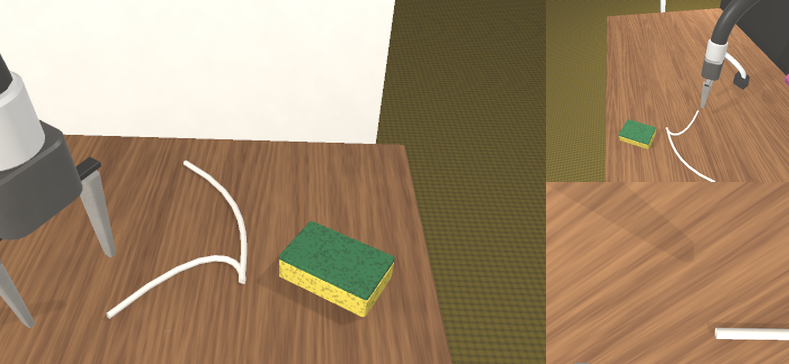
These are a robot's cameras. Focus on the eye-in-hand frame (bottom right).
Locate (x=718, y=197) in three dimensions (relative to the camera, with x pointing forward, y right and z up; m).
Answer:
(0.149, 0.027, 0.040)

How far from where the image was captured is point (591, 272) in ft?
0.540

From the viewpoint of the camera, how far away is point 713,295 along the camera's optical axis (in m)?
0.171

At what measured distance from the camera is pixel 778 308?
17.5cm

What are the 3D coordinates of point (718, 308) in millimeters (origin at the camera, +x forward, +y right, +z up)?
(175, 31, -22)

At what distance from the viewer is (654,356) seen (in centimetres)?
18.7

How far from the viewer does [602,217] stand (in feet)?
0.501

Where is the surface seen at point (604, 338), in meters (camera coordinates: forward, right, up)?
(0.181, -0.038, -0.040)

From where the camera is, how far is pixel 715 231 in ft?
0.512

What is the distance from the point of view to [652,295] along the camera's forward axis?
0.560 feet

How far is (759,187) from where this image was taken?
14.7 centimetres

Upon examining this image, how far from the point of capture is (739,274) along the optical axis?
0.545 ft
